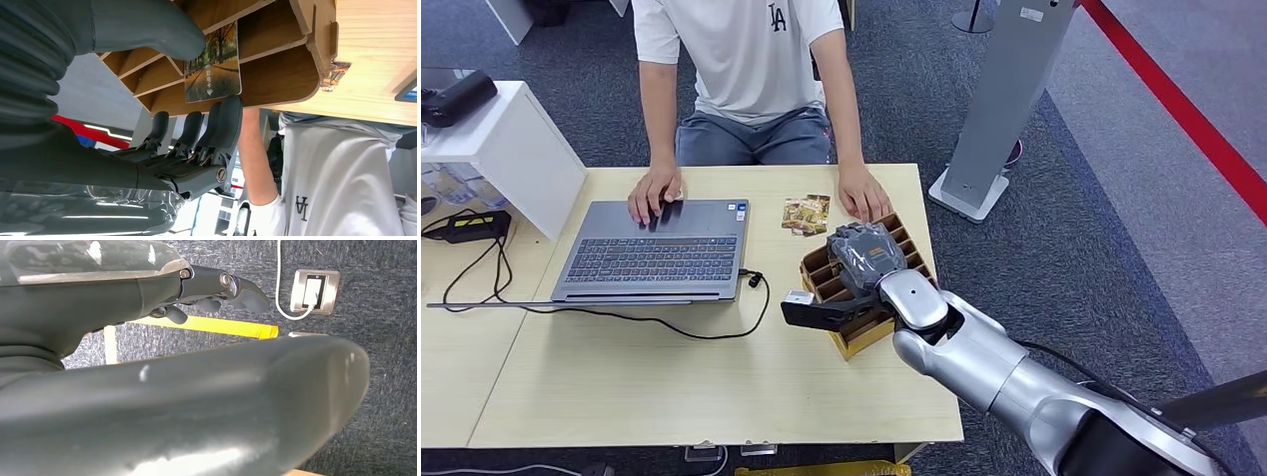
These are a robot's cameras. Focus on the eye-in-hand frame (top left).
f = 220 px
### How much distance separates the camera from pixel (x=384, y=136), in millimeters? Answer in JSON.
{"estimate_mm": 524}

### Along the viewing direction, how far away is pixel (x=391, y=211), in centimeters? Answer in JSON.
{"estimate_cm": 46.2}

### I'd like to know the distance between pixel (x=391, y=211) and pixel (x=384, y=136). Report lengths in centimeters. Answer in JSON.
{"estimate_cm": 16.9}

